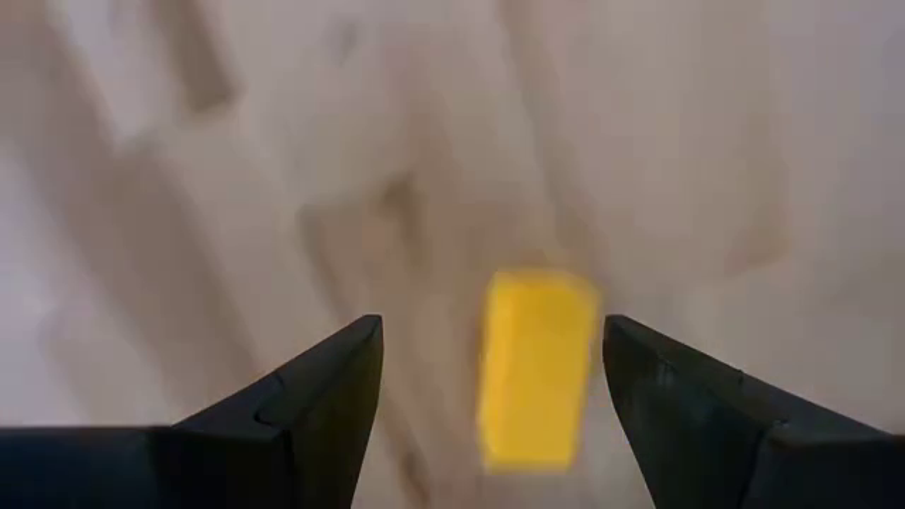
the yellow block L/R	right
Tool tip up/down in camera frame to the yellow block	down
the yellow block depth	5.6 in
